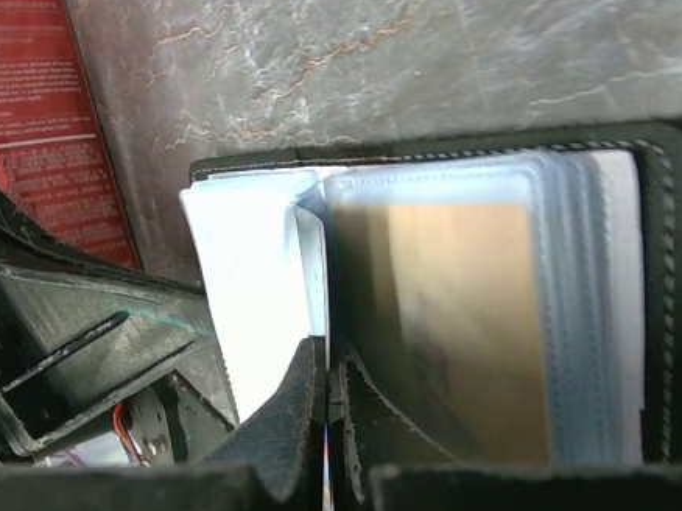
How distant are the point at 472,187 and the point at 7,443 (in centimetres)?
18.9

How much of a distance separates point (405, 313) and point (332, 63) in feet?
0.202

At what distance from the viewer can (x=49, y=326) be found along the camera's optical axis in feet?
0.693

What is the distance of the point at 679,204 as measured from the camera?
0.087 metres

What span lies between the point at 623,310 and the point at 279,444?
0.057 m

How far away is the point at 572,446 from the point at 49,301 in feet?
0.581

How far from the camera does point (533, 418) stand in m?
0.109

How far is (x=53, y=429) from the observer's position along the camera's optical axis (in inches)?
8.19

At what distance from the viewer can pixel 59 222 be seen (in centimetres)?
28.8

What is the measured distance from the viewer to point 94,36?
0.926 ft

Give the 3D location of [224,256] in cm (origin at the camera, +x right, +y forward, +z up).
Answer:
(-3.5, 18.6, 0.0)

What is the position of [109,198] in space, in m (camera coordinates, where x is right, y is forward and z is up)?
(-0.116, 0.306, 0.028)

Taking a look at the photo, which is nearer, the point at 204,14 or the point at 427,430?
the point at 427,430

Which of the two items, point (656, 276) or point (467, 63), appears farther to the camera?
point (467, 63)

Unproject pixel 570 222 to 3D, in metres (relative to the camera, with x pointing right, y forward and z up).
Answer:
(0.036, 0.096, 0.005)

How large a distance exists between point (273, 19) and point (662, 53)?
10.3 centimetres

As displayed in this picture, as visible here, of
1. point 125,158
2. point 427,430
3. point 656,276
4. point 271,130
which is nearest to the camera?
point 656,276

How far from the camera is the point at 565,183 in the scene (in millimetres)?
95

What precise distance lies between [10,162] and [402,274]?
227mm

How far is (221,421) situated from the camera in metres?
0.273

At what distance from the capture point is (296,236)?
0.518 ft

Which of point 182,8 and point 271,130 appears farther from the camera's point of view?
point 182,8

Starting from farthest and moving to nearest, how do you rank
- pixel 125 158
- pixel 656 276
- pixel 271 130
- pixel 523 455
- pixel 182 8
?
pixel 125 158 → pixel 182 8 → pixel 271 130 → pixel 523 455 → pixel 656 276
